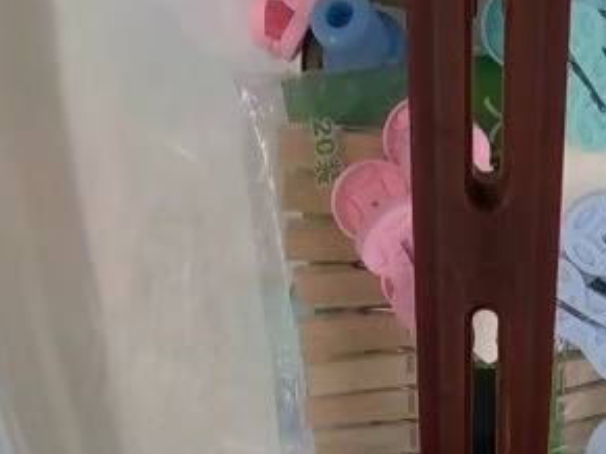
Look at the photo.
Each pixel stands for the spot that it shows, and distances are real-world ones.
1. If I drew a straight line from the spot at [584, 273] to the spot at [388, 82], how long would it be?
~0.086 meters
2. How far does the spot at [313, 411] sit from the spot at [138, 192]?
approx 0.095 meters
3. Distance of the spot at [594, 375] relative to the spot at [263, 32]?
Somewhere around 0.158 meters.
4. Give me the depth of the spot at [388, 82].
Approximately 0.253 meters.
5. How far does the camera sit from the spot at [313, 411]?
0.279 meters.
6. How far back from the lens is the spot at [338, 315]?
Its depth is about 0.270 meters.
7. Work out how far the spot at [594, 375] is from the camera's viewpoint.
About 0.271 meters from the camera.
